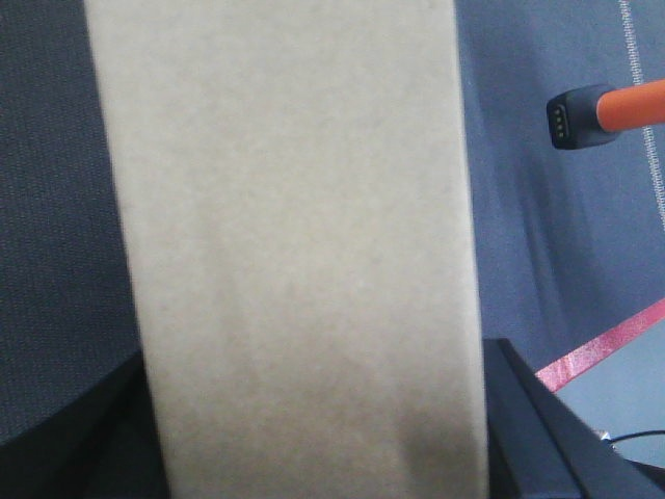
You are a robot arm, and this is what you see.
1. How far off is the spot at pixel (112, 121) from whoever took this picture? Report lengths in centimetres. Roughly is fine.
Around 7 cm
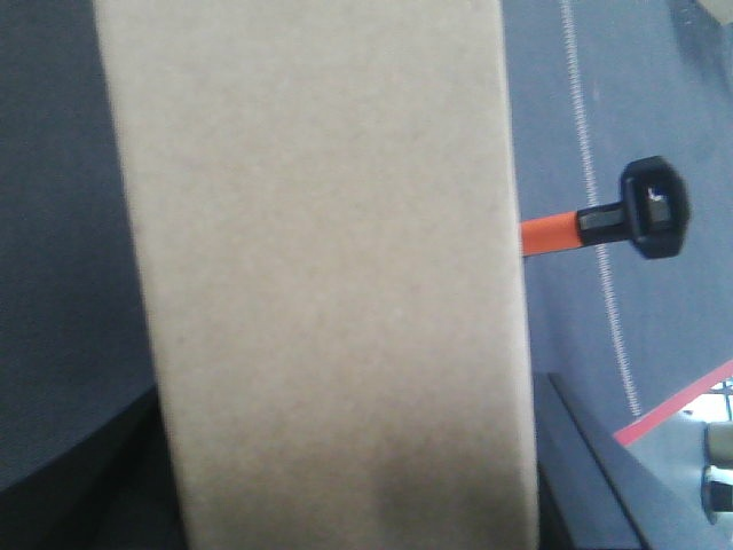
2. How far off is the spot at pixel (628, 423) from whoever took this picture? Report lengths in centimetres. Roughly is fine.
Around 59 cm
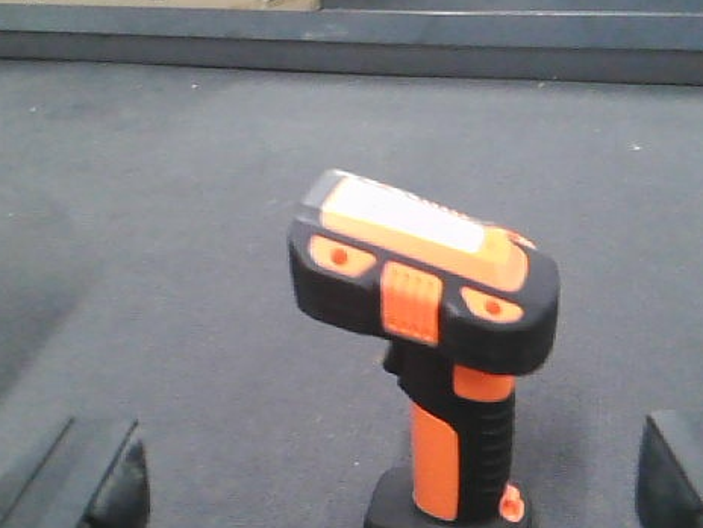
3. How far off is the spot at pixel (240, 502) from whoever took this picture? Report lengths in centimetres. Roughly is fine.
Around 40 cm
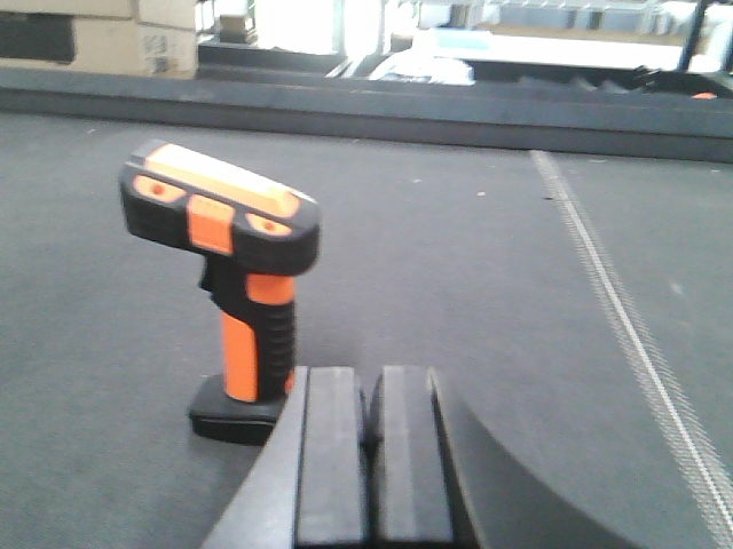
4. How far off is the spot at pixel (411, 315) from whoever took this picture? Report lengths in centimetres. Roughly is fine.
Around 50 cm
